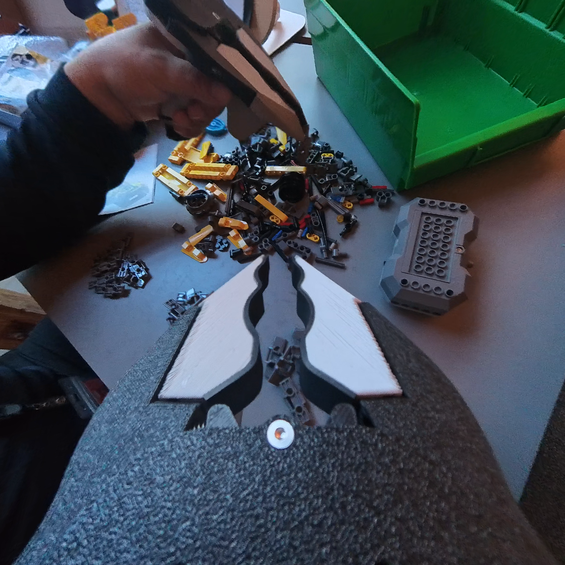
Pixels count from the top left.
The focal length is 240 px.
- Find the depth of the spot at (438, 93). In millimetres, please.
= 308
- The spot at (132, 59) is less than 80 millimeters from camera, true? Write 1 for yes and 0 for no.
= 0
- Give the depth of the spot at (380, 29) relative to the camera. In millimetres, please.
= 348
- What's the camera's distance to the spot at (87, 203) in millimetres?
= 282
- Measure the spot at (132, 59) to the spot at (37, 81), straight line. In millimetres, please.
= 546
